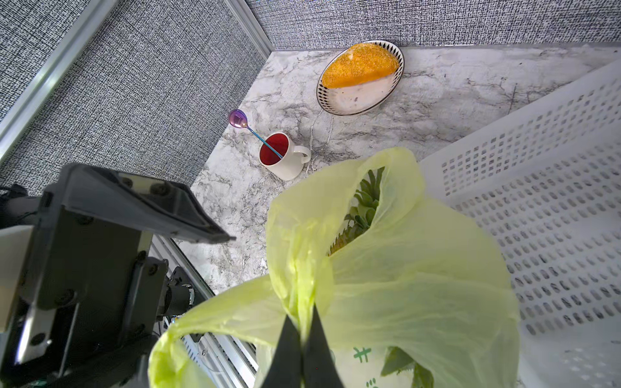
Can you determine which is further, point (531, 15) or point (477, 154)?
point (531, 15)

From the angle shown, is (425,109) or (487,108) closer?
(487,108)

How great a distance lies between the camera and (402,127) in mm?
459

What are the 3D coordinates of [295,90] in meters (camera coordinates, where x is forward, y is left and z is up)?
(0.677, 0.023, 0.283)

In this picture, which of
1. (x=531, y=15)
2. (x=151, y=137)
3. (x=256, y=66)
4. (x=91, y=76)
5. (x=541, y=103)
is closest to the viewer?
(x=541, y=103)

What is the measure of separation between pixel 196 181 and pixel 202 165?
0.265ft

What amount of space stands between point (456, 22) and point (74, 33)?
826 mm

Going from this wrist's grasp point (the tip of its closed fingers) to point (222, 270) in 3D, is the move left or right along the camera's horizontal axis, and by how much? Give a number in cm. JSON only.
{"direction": "left", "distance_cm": 19.9}

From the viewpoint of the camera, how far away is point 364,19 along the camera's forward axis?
55.0 centimetres

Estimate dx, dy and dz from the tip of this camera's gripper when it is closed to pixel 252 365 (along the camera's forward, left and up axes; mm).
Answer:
(321, 96, -267)

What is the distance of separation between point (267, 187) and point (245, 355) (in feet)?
1.13

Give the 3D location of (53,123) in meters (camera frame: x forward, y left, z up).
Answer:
(0.510, 0.587, 0.142)

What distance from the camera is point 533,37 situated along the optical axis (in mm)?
394

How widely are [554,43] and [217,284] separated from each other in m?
0.81

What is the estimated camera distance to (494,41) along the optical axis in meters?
0.43

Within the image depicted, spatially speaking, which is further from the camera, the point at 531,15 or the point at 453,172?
the point at 531,15

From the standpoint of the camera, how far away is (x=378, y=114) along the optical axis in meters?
0.50

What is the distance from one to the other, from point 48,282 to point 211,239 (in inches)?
2.98

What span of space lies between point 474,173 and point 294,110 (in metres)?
0.47

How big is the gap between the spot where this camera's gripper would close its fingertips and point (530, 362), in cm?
35.6

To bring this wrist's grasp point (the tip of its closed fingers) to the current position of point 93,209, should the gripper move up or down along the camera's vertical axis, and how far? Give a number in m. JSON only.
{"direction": "up", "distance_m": 0.041}

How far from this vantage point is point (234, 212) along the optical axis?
59.8 centimetres

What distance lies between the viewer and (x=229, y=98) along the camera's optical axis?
0.79 m

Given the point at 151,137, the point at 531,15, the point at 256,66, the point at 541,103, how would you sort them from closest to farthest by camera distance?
the point at 541,103 < the point at 531,15 < the point at 151,137 < the point at 256,66

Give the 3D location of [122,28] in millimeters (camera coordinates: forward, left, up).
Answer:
(550, 456, 377)

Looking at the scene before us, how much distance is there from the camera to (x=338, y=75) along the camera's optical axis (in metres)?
0.52

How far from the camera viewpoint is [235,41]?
2.454 ft
